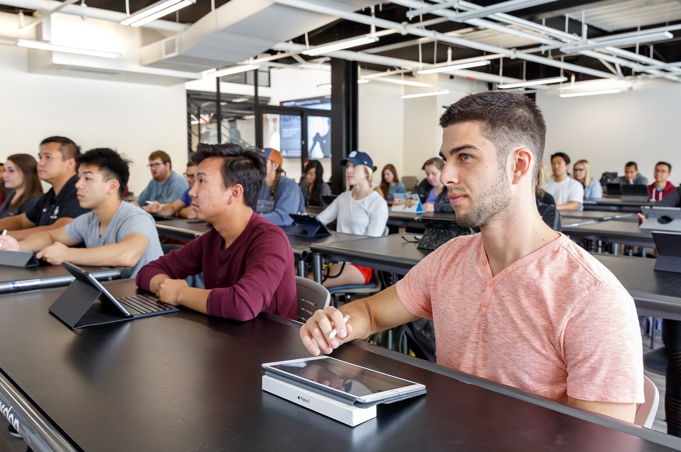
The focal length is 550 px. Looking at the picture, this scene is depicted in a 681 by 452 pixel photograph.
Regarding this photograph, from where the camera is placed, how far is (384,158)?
13435 millimetres

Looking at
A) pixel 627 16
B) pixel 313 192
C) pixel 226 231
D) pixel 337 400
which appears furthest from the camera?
pixel 627 16

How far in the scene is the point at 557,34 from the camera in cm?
699

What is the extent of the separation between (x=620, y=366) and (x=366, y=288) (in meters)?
2.53

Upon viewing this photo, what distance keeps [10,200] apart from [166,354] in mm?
3998

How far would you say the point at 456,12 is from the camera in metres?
5.95

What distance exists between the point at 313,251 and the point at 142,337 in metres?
1.86

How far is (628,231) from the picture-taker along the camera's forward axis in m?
3.77

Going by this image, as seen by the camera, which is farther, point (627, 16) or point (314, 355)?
point (627, 16)

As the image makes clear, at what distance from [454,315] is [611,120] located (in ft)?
44.4

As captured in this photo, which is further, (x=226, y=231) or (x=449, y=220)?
(x=449, y=220)

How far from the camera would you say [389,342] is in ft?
11.6

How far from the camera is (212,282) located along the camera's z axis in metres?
2.04

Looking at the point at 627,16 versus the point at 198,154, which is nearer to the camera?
the point at 198,154

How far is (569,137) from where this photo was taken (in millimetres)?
13811

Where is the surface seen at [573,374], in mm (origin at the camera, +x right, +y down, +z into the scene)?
(436, 278, 1030)

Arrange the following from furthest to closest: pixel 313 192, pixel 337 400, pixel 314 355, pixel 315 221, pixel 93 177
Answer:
pixel 313 192 → pixel 315 221 → pixel 93 177 → pixel 314 355 → pixel 337 400

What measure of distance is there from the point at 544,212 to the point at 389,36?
678 cm

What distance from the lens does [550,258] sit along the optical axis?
1.13 metres

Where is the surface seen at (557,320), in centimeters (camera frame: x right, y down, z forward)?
(42, 18, 106)

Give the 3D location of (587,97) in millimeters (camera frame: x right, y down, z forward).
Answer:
(6122, -3192, 13579)

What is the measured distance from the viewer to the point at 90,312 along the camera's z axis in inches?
64.0

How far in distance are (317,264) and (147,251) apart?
1.03 m
